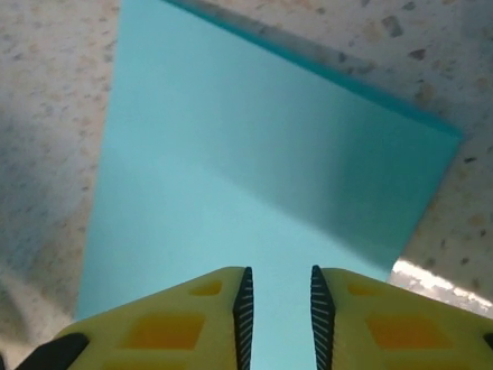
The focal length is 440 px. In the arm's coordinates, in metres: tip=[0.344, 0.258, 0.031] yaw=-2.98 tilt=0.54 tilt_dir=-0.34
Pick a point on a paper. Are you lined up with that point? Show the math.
Paper: pixel (252, 155)
Going straight down, the gripper lands at: (320, 246)
Error right in the picture: about -0.019 m
Error up in the picture: about 0.022 m
Picture right, in the arm's axes = (cos(yaw), sin(yaw)) = (cos(-2.98), sin(-2.98)) = (-0.987, -0.161)
Picture up, in the arm's axes = (-sin(yaw), cos(yaw)) = (0.161, -0.987)
Move = error right * picture right + error up * picture up = -0.019 * (-0.987, -0.161) + 0.022 * (0.161, -0.987) = (0.022, -0.019) m
Goal = tip + move = (0.344, 0.258) + (0.022, -0.019) = (0.366, 0.239) m
Distance to move = sqrt(0.022^2 + (-0.019)^2) = 0.029 m
Lined up (within 0.02 m)? 0.029 >= 0.02, so no
